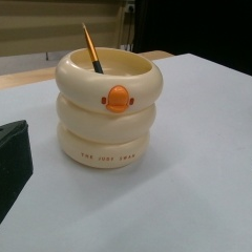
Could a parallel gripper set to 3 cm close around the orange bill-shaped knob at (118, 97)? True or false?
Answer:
True
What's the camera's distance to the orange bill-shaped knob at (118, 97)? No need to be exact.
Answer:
Around 18 cm
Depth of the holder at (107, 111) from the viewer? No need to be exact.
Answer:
Around 19 cm
